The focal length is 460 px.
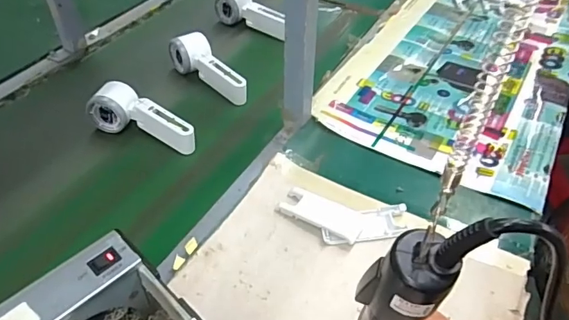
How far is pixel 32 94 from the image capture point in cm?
75.5

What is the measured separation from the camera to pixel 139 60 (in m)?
0.851

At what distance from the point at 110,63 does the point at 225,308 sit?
555 mm

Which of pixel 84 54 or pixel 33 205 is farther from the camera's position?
pixel 84 54

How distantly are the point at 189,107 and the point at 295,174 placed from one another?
0.231m

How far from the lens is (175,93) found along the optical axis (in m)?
0.769

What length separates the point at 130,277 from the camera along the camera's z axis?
34.1 cm

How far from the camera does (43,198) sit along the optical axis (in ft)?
1.894

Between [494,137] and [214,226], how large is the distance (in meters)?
0.416

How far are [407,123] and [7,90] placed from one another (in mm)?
646

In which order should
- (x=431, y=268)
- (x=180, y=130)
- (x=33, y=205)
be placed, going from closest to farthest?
(x=431, y=268) → (x=33, y=205) → (x=180, y=130)

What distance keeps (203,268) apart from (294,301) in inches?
4.04

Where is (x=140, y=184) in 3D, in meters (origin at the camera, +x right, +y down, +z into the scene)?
(-0.189, 0.032, 0.609)

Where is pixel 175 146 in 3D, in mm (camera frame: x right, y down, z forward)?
(-154, -19, 654)

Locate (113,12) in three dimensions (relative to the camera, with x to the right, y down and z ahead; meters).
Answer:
(-0.355, -0.306, 0.961)

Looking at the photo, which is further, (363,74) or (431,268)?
(363,74)

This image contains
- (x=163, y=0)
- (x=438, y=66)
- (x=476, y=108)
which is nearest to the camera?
(x=476, y=108)

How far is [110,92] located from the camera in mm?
669

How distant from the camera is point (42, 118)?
700 mm

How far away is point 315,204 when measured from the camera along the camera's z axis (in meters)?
0.563

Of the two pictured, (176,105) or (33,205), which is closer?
(33,205)

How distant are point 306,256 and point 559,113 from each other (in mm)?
471

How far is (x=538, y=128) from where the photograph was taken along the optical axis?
67.7 centimetres
